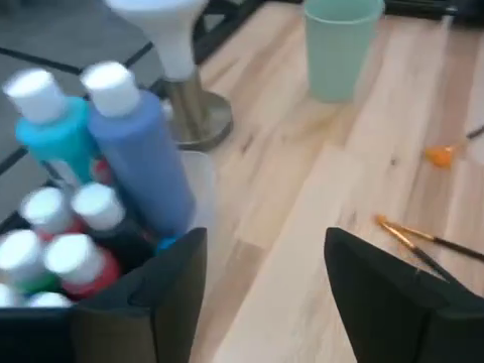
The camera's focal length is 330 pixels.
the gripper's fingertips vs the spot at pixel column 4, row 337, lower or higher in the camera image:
Higher.
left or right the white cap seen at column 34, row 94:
Left.
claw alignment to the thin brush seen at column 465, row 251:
Right: 6.9 in and down: 3.5 in.
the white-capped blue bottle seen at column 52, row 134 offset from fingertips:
Left: 5.1 in, up: 0.6 in and forward: 4.2 in.
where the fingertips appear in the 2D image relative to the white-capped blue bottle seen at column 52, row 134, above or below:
Below.
